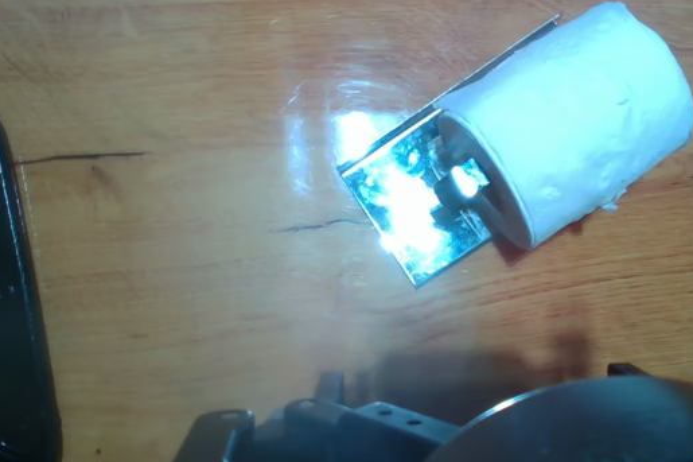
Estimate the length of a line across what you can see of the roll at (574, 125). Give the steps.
Actual size: about 9.7 cm
Edges: (526, 46), (618, 197)
Size in pixels = sqrt((618 - 526)^2 + (197 - 46)^2) = 177 px
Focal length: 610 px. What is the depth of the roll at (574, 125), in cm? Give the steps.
Distance = focal length * actual size / size in pixels = 610 * 9.7 / 177 = 33.4 cm
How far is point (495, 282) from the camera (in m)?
0.426
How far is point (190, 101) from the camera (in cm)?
42.6
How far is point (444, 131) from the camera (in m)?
0.361
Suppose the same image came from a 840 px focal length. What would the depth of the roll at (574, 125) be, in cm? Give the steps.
Distance = focal length * actual size / size in pixels = 840 * 9.7 / 177 = 46.0 cm
